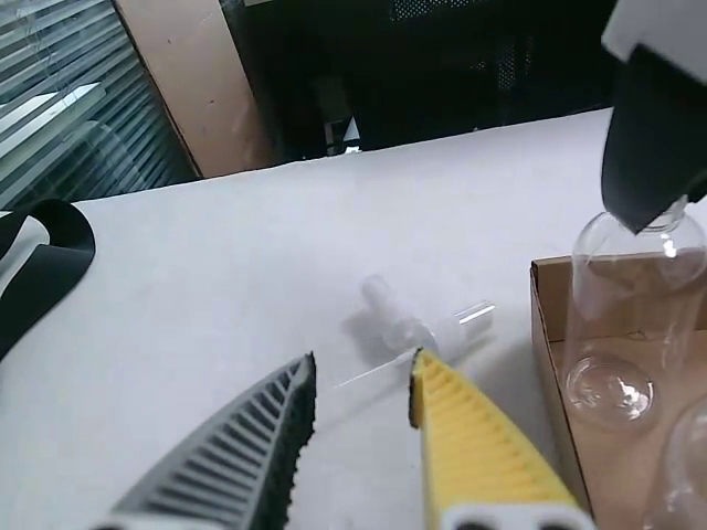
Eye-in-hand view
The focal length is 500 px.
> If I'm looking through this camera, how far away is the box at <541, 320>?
219 millimeters
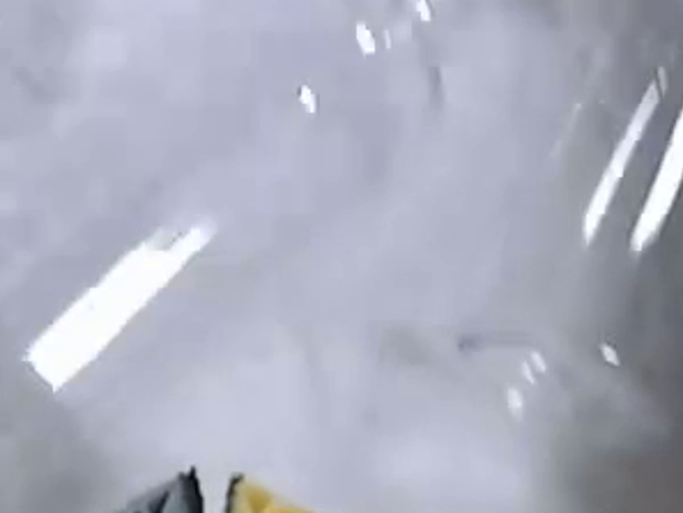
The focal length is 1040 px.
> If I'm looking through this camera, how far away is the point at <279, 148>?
238 millimeters
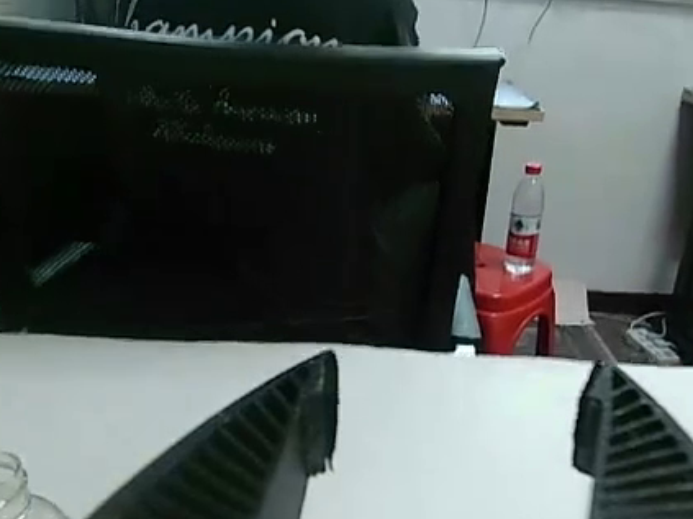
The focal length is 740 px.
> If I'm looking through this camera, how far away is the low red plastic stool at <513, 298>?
1443 millimeters
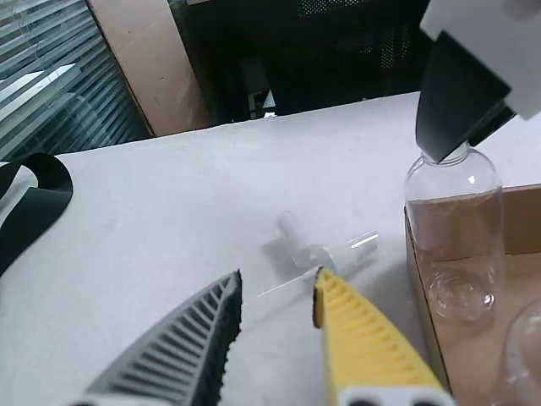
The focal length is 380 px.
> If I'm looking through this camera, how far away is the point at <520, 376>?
197 millimeters
